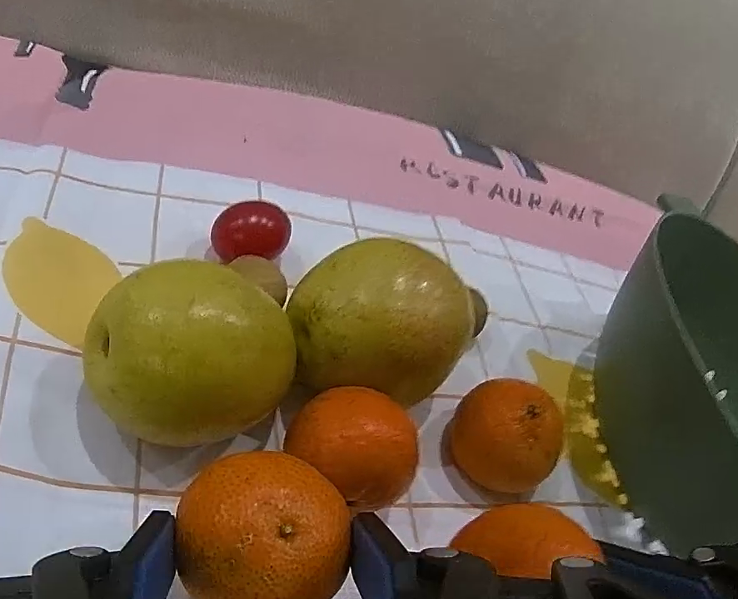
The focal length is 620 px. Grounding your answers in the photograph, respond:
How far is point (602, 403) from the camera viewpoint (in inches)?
10.40

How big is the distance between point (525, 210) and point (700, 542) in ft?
0.80

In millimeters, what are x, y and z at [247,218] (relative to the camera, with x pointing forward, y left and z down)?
(249, 48, -34)

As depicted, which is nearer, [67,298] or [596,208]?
[67,298]

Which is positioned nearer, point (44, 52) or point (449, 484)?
point (449, 484)

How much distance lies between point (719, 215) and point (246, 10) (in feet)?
1.59

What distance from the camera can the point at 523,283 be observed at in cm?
33.9

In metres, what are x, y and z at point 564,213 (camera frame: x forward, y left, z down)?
(0.420, -0.137, -0.062)

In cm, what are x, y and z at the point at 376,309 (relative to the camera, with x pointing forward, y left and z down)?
(20.1, -0.2, 0.3)

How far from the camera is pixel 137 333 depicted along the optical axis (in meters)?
0.16

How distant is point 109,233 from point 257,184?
0.09 meters

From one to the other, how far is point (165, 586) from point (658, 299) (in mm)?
206

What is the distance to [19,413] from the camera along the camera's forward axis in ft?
0.57

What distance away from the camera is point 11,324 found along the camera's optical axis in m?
0.19

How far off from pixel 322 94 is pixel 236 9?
8.4cm

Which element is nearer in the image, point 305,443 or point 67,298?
point 305,443

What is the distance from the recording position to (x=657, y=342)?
22.5 cm

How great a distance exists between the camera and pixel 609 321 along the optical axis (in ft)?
0.92

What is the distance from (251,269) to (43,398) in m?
0.09

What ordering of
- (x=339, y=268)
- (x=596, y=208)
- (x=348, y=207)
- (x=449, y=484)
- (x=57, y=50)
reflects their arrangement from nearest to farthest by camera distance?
(x=339, y=268), (x=449, y=484), (x=348, y=207), (x=57, y=50), (x=596, y=208)

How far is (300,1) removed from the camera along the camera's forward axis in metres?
0.38

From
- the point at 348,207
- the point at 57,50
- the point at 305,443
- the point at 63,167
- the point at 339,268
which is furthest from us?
the point at 57,50

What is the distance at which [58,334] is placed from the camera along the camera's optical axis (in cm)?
19.9
